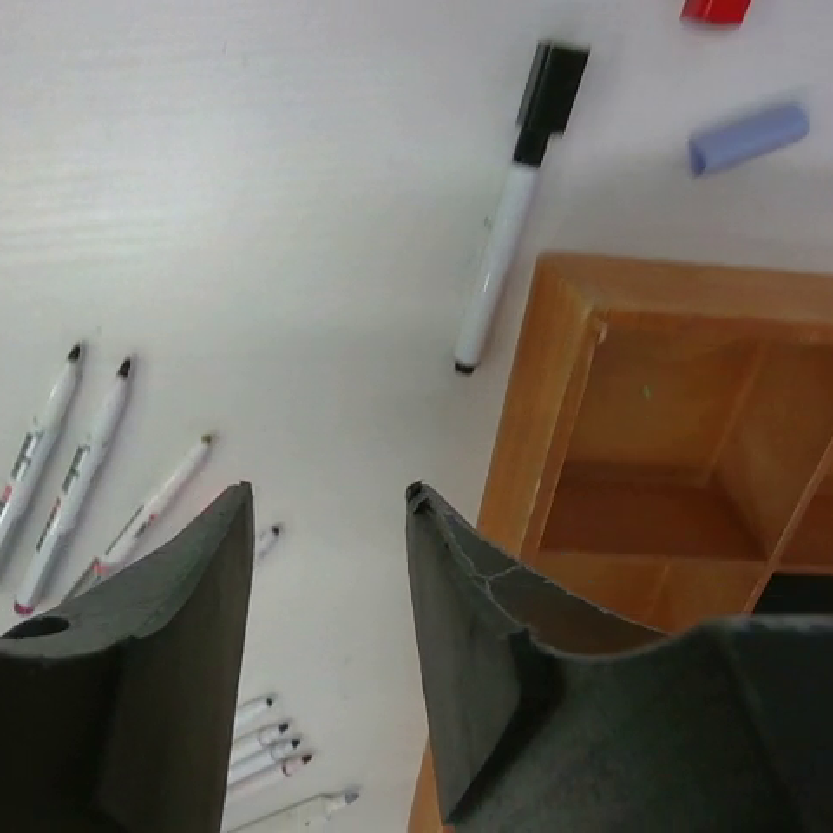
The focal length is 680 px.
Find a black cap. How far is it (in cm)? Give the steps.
Pixel: (559, 65)
Endpoints: (523, 97), (569, 110)
Apparent size = √((569 - 523)² + (110 - 97)²) = 48 px
Actual size ≈ 1.4 cm
Depth = focal length · actual size / apparent size = 680 · 1.4 / 48 = 19.8 cm
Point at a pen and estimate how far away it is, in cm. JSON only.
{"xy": [89, 455], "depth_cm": 25.2}
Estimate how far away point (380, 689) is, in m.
0.33
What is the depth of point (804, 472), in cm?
21.4
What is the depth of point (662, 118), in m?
0.20
